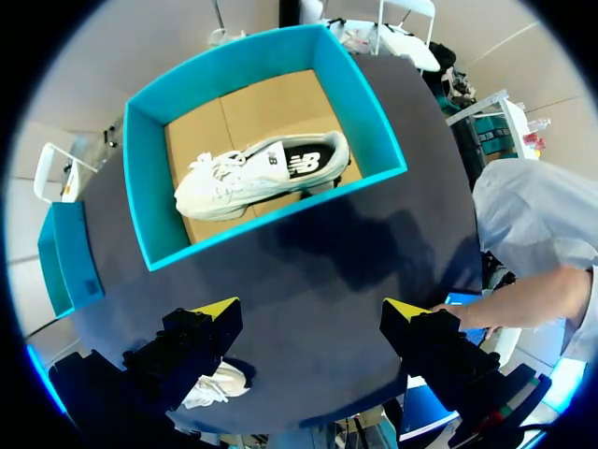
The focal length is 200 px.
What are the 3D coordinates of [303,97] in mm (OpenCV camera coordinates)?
(-18, -267, 334)

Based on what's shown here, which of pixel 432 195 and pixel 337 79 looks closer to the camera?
pixel 337 79

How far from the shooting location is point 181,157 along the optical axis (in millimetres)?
314

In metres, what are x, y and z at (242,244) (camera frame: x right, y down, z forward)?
(-0.128, 0.027, 0.344)

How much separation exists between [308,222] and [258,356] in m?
0.319

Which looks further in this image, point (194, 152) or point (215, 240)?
point (194, 152)

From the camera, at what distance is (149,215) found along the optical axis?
8.71 inches

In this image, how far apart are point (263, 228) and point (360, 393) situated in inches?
20.36

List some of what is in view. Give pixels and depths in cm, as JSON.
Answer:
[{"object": "shoe", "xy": [220, 383], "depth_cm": 28.8}, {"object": "teal shoebox", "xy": [272, 106], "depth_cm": 32.9}]

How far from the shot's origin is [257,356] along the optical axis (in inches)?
14.27

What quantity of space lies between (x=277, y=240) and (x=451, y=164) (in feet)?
1.505

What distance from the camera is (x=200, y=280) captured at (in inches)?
13.34

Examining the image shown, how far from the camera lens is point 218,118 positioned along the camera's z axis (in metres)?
0.317

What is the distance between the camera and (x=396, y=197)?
0.374 meters

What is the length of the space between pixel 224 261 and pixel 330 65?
0.411 m

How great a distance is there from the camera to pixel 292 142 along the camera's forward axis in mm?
265

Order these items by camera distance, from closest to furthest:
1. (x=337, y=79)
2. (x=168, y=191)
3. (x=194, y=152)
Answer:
(x=337, y=79) → (x=168, y=191) → (x=194, y=152)

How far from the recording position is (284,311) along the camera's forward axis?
0.362m
